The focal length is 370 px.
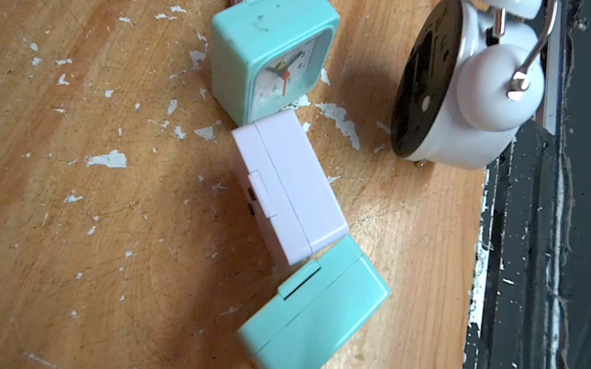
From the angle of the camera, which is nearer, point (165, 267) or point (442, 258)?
point (165, 267)

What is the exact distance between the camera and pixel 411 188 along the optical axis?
242 mm

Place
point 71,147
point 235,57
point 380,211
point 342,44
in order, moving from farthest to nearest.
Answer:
point 342,44
point 380,211
point 71,147
point 235,57

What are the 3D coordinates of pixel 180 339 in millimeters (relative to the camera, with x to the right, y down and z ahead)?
(-57, 72, 182)

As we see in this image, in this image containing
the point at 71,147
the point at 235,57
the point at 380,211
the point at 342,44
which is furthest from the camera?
the point at 342,44

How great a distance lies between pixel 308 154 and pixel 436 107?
6.9 centimetres

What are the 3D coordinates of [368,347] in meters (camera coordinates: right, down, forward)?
(0.041, 0.086, 0.206)

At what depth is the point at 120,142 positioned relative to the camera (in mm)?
200

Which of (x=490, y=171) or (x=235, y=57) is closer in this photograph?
(x=235, y=57)

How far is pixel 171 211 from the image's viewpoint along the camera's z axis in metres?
0.198

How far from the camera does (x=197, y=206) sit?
0.662ft

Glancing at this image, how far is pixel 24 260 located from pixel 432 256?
222 mm

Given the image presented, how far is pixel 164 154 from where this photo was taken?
205 millimetres

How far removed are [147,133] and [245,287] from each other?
0.315ft

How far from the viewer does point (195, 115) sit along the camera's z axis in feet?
0.710

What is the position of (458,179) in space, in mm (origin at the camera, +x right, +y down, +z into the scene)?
(114, -4, 254)

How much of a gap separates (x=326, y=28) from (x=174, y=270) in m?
0.139

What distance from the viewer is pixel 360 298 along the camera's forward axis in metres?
0.151

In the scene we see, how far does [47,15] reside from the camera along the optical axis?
0.209 meters

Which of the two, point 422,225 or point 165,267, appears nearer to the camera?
point 165,267

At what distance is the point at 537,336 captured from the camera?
0.239 meters

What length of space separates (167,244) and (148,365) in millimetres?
55

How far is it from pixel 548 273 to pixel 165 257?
253mm
